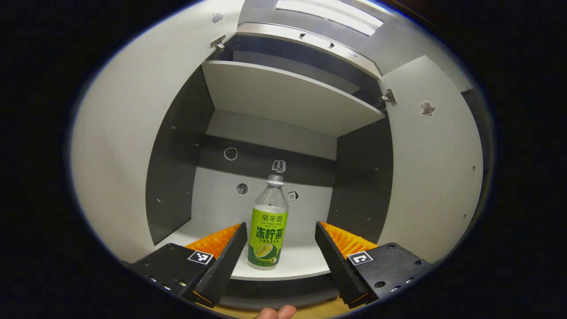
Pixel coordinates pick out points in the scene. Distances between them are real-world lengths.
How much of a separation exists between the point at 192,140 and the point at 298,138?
0.320 meters

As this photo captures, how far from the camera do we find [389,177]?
10.09 inches

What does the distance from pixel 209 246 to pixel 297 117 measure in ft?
1.345

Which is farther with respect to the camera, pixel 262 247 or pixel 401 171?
pixel 401 171

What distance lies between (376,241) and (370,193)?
0.471 ft

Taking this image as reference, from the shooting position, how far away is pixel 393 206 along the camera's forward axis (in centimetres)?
22.2

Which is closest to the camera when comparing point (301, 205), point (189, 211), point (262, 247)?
point (262, 247)

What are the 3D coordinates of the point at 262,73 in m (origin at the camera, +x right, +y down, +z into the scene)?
(-0.043, -0.203, 0.233)

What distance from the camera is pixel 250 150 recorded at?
0.415 metres

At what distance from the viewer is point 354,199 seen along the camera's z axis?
0.359 meters

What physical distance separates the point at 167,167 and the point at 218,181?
0.198 m

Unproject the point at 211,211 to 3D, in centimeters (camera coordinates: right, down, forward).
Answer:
(-22.0, 16.9, 36.6)

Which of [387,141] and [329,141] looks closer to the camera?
[387,141]

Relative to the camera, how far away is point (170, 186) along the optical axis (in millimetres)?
210

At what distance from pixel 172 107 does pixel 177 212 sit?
0.855 feet

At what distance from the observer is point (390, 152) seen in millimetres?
265

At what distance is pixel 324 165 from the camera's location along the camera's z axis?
475 mm

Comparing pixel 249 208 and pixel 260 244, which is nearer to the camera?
pixel 260 244

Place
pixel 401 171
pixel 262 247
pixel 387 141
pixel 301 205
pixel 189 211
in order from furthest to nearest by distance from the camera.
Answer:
pixel 301 205 → pixel 189 211 → pixel 387 141 → pixel 401 171 → pixel 262 247

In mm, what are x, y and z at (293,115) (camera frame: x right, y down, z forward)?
(31, -157, 402)

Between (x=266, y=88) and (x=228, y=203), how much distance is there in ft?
1.208

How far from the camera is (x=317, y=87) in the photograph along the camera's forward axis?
0.847 feet

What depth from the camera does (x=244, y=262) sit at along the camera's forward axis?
206 mm
